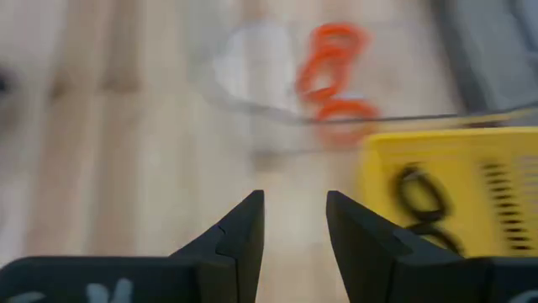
To end up at the yellow basket located at 479,162, should the orange spring keychain located at 340,40 be nudged left or right?
=> Right
Suppose the gripper slides to the right. Is it moving toward the black spring keychain located at 412,175?
=> Yes
Picture-wise, is the yellow basket located at 479,162 up or down from the orange spring keychain located at 340,40?
=> Down
Considering only the image's vertical axis, to reach the black spring keychain located at 412,175, which way does the orange spring keychain located at 340,40 need to move?
=> Down
